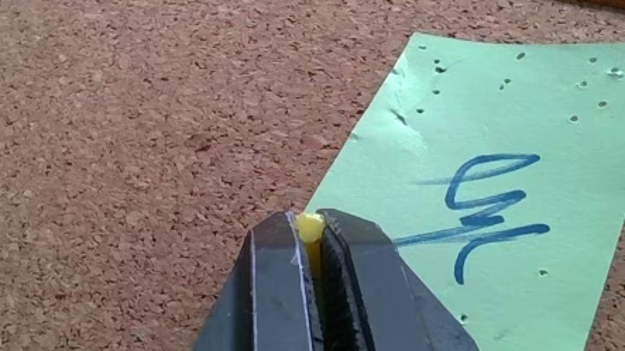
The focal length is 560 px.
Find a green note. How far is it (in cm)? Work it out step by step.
Position in the image: (491, 154)
Opposite edges: (339, 155), (615, 240)
Span in the image = √((615 - 339)² + (240 - 155)²) = 289 px
Actual span ≈ 5.4 cm
Distance = focal length × actual span / span in the image = 560 × 5.4 / 289 = 10.5 cm
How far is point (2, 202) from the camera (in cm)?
12.3
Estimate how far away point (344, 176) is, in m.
0.116
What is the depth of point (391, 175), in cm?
11.4
